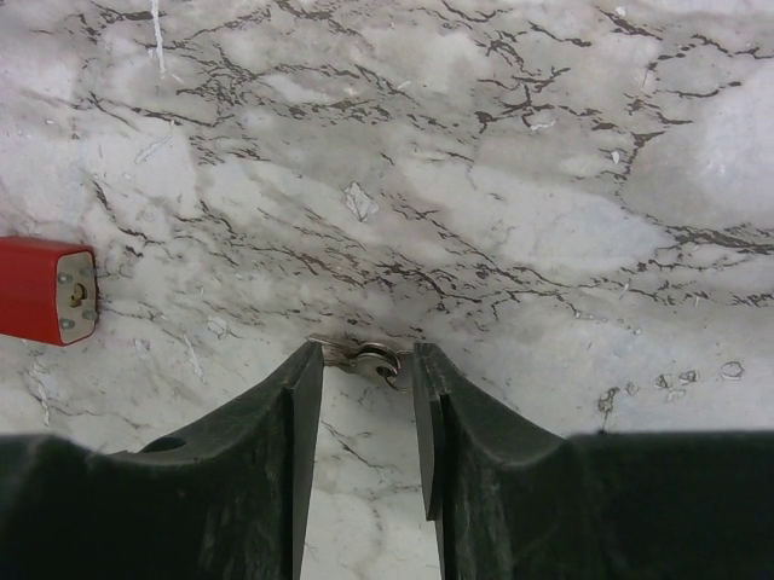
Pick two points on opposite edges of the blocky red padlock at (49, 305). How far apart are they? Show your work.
Physical size ≈ 3.5 cm
Edge pixels: (49, 241), (49, 343)
Apparent size = 343 - 241 = 102 px
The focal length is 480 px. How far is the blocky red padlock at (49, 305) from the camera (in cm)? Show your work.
Distance from the camera = focal length * physical size / apparent size = 480 * 3.5 / 102 = 16.5 cm
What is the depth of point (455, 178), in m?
0.137
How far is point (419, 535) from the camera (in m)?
0.178
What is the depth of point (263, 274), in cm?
15.8
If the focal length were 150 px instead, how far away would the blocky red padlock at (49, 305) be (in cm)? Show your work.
Distance from the camera = focal length * physical size / apparent size = 150 * 3.5 / 102 = 5.1 cm
